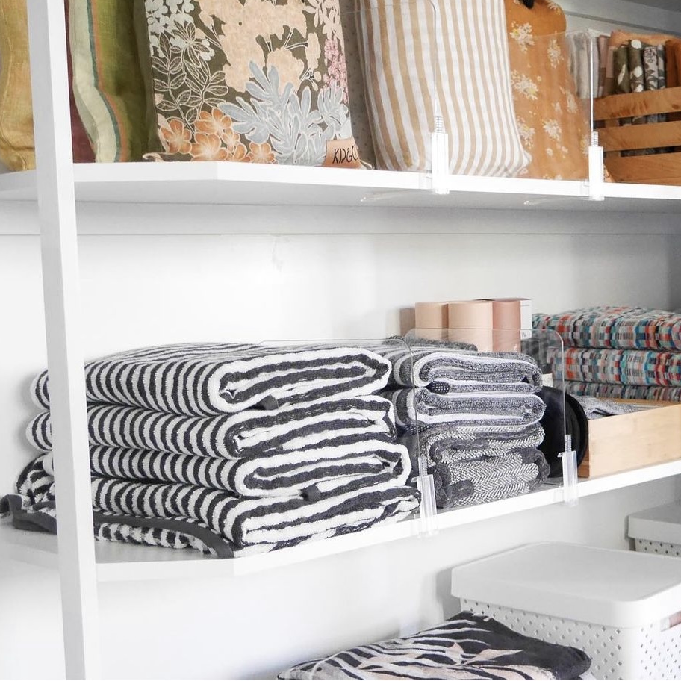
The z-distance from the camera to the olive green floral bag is 6.2 ft.
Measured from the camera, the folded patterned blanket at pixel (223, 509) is 6.1 ft away.
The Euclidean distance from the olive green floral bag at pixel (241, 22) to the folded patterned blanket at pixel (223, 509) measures 1.7 ft.
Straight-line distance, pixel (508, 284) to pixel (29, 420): 2.9 ft.
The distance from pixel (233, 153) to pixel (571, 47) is 2.2 ft.
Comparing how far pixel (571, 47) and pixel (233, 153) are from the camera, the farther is pixel (571, 47).
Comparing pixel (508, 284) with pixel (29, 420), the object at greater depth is pixel (508, 284).
